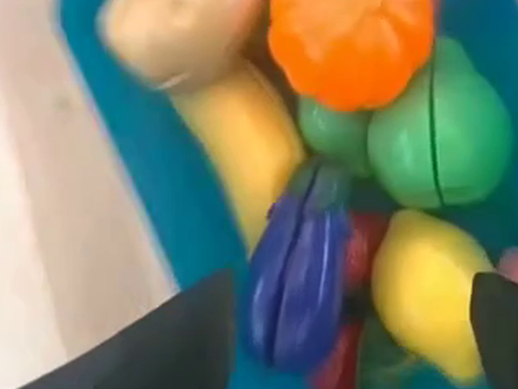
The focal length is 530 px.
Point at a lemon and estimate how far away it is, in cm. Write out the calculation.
Pixel: (435, 296)
Endpoints: (422, 359), (437, 221)
Span in pixels = sqrt((437 - 422)**2 + (359 - 221)**2) = 139 px
True span ~ 4.6 cm
Distance = focal length * true span / span in pixels = 530 * 4.6 / 139 = 17.5 cm
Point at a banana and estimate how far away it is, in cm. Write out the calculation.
Pixel: (245, 134)
Endpoints: (216, 171), (296, 130)
Span in pixels = sqrt((296 - 216)**2 + (171 - 130)**2) = 90 px
True span ~ 3.2 cm
Distance = focal length * true span / span in pixels = 530 * 3.2 / 90 = 18.8 cm
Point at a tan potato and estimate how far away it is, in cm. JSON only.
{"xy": [180, 8], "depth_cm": 16.3}
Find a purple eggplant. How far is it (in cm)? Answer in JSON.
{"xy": [301, 270], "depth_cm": 16.8}
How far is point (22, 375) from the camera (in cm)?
24.4
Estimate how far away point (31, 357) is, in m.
0.243
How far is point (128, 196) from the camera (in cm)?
23.4
